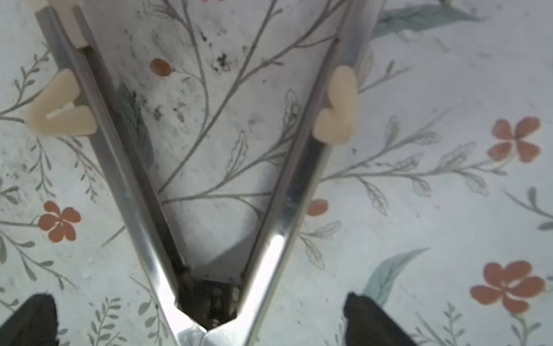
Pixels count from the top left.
- Tell me: the spot at pixel (323, 14) or the spot at pixel (460, 232), which is nearer the camera?
- The spot at pixel (323, 14).
- distance from camera to the spot at pixel (523, 130) (millimetres)?
- ~130 mm.
- Need depth of the spot at pixel (384, 52) from the camera. [millimetres]
- ~123 mm.
- Could you estimate how far the spot at pixel (105, 108) is from the camera (millimetres)?
- ~115 mm.
- how far away is the spot at pixel (172, 191) from the spot at pixel (51, 254)
[millimetres]
- ~63 mm.
- From this vantage point, how far off is the spot at pixel (172, 191) (millimetres)?
- ~141 mm.
- How far is the spot at pixel (51, 254) from where the picture was taken (millimetres)?
- ~153 mm.
